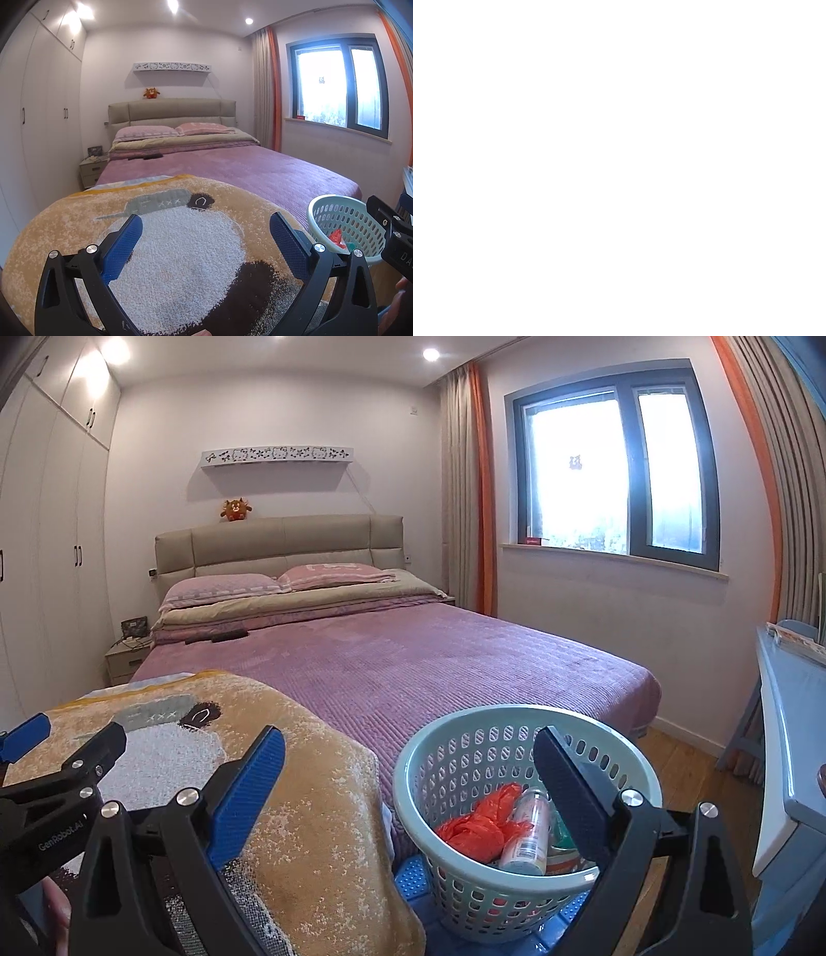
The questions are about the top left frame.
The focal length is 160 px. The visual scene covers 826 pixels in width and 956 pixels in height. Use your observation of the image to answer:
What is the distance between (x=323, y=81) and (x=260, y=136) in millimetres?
1451

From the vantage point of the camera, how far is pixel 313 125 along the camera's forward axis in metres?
1.71

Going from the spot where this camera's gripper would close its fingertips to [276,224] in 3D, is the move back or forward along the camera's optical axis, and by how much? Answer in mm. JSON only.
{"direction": "back", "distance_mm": 35}

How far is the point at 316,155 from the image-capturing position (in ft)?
5.70

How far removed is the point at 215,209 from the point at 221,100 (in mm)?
2355

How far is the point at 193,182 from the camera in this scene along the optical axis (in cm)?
37.9

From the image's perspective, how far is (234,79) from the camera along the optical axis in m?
2.41

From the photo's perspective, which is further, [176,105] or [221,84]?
[221,84]

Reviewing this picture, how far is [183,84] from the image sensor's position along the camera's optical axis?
7.027ft

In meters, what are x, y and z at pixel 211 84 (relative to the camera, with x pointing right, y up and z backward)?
(0.071, 1.387, -2.300)

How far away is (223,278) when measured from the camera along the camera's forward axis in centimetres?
15.4

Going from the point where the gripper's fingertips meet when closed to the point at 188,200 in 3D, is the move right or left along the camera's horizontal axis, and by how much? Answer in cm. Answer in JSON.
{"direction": "left", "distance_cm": 3.7}

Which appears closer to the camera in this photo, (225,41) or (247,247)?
(247,247)

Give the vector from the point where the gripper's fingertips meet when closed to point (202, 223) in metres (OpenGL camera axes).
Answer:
(-0.006, -0.050, -0.123)

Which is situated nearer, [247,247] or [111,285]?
[111,285]

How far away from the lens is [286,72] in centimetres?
187.6

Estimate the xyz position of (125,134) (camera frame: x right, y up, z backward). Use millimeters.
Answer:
(-836, 373, -1453)

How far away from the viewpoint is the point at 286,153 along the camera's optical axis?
7.356 feet

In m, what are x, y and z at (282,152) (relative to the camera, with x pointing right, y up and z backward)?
(1.208, 0.295, -2.317)

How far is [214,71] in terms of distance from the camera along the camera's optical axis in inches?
88.25

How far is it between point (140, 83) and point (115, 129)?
2.473 ft

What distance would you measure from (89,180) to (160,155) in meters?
1.17

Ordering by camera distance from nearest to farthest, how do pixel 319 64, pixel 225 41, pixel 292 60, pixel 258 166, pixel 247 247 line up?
1. pixel 247 247
2. pixel 258 166
3. pixel 319 64
4. pixel 292 60
5. pixel 225 41

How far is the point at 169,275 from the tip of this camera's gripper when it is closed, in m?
0.10

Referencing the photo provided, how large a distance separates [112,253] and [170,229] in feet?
0.59

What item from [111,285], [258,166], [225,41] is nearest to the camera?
[111,285]

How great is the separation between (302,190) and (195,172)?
0.67 metres
